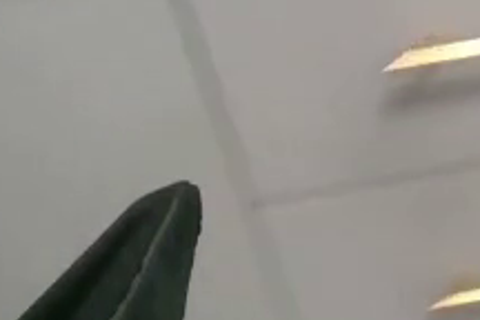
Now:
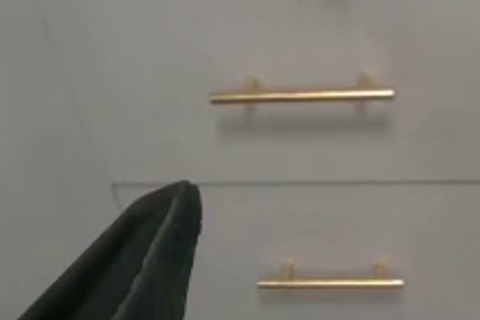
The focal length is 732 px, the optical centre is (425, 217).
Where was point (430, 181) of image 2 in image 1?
out of view
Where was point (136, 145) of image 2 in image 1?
out of view
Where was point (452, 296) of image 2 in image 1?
out of view
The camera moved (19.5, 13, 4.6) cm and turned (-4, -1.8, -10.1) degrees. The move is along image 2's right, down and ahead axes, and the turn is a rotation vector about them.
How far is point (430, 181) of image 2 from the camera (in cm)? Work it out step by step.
Same point in image 1: out of view, so can't triangulate
Estimated depth: about 67.3 cm
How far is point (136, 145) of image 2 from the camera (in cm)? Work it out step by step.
Same point in image 1: out of view, so can't triangulate
Estimated depth: about 64.6 cm
